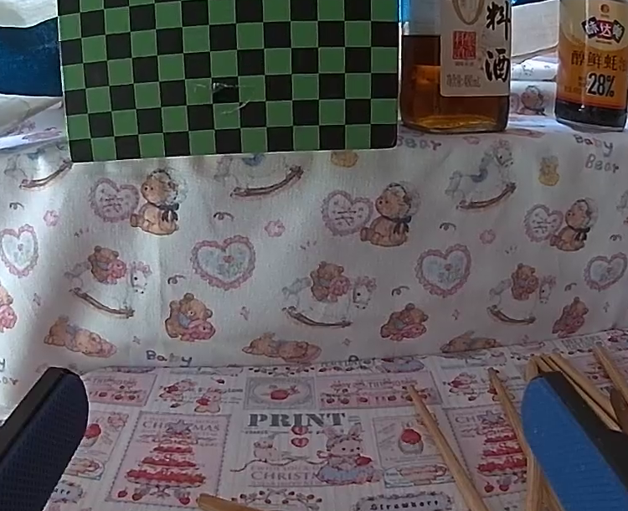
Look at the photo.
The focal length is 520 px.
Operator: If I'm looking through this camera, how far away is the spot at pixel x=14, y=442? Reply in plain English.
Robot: Along the camera's viewing axis, the spot at pixel x=14, y=442 is 3 inches out.
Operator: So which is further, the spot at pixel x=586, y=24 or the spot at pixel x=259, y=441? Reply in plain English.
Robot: From the camera's viewpoint, the farther of the spot at pixel x=586, y=24 and the spot at pixel x=259, y=441 is the spot at pixel x=586, y=24.
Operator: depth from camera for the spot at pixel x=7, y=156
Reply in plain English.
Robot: The distance from the camera to the spot at pixel x=7, y=156 is 11 inches.
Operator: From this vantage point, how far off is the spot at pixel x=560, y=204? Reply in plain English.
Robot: The camera sees the spot at pixel x=560, y=204 at a depth of 12 inches.
